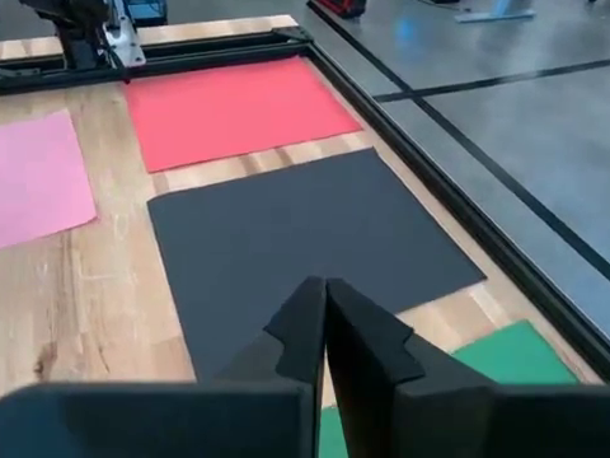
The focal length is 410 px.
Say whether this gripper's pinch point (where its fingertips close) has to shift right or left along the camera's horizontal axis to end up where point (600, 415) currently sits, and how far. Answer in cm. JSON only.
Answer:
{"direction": "right", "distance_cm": 1.9}

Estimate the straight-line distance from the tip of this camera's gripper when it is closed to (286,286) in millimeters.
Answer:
297

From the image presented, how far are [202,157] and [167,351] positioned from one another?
0.267 metres

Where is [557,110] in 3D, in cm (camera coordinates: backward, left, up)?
(-228.8, -138.2, 65.2)

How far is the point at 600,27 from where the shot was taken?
10.479 feet

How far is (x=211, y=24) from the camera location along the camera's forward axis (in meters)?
0.775

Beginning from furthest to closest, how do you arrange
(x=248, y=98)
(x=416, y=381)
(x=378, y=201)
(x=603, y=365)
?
(x=248, y=98), (x=378, y=201), (x=603, y=365), (x=416, y=381)

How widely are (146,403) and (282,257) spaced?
39.5cm

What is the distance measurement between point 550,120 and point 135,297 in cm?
242.7

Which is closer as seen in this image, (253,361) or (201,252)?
(253,361)

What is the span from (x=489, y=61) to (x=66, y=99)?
105.26 inches

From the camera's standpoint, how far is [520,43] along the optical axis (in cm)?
286.1

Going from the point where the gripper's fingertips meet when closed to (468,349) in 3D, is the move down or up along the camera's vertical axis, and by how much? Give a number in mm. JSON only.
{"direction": "down", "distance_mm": 90}

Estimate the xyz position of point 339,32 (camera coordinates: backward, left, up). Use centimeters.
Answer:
(-270.7, -22.8, 129.3)

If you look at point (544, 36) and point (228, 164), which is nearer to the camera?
point (228, 164)

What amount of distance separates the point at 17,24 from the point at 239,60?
238.2cm

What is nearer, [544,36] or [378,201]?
[378,201]

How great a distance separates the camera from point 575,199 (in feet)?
5.881

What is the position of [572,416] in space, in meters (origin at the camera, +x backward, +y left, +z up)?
(-0.035, -0.023, -0.016)

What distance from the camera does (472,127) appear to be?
6.845 ft

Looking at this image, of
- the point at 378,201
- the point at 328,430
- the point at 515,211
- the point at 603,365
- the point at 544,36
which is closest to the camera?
the point at 328,430

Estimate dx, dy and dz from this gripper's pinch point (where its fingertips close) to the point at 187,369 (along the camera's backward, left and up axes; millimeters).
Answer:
(-228, 104, -98)

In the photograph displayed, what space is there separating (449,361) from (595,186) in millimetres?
2218

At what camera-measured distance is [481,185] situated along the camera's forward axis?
1783 millimetres

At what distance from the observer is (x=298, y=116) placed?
1.996 ft

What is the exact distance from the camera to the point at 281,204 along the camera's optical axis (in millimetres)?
480

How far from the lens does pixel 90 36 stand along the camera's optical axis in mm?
595
